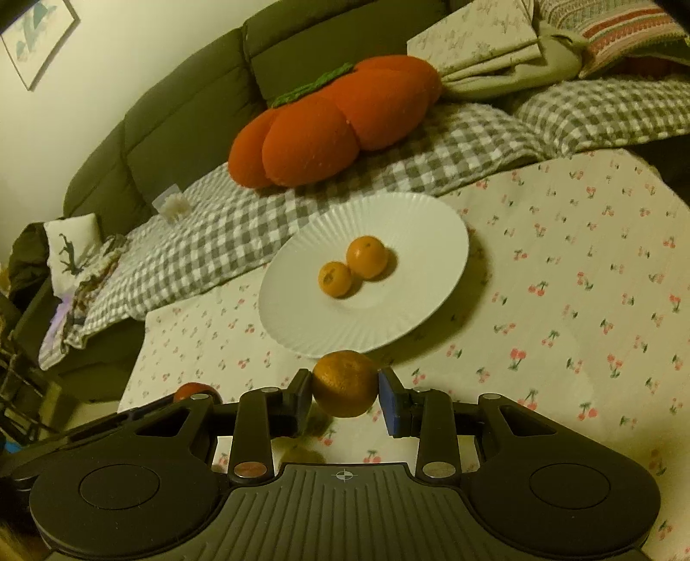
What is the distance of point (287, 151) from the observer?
0.362 meters

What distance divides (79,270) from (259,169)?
1.116m

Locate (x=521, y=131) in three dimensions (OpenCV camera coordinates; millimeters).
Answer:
(230, -219, 336)

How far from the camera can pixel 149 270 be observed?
1.706 ft

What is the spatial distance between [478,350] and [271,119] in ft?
1.323

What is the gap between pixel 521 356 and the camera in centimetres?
20.4

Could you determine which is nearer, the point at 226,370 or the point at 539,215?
the point at 539,215

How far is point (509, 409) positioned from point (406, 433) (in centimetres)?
3.4

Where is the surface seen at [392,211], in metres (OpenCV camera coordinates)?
(0.051, -0.095, 0.339)

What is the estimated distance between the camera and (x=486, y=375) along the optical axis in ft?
0.683

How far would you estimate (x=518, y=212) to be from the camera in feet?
0.969

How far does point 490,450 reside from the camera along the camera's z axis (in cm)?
6.8

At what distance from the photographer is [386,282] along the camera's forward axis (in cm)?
31.4

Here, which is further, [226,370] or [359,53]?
[359,53]

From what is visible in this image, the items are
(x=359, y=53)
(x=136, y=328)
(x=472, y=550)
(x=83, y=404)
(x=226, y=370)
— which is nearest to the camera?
(x=472, y=550)

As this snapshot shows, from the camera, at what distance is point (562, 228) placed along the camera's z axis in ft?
0.837

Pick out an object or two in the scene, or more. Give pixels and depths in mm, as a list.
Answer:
- mandarin (345, 383): 128 mm

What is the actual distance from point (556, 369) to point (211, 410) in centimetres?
21.1
